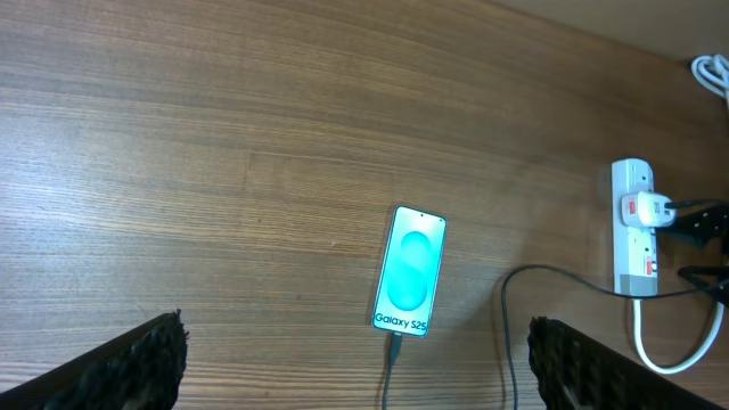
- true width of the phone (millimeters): 70
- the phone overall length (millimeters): 144
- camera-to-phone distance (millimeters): 447
